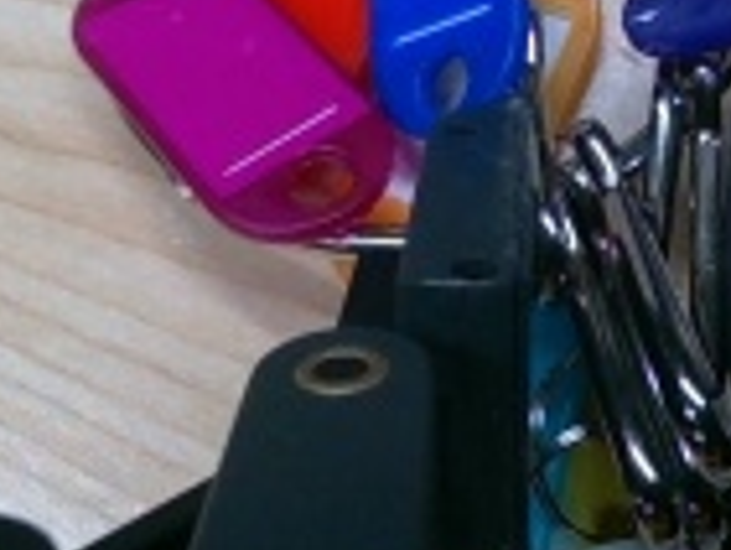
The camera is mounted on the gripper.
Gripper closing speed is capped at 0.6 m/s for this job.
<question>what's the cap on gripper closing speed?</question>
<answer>The closing speed is capped at 0.6 m/s.</answer>
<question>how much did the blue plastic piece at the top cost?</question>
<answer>Can't tell, the photo doesn't show what it cost.</answer>
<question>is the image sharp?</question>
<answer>No, it's soft and blurry.</answer>
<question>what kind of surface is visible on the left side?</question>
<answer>It's a pale surface with a light wood grain.</answer>
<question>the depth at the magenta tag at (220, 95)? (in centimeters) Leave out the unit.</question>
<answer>12</answer>
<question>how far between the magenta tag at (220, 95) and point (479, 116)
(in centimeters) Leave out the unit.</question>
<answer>4</answer>
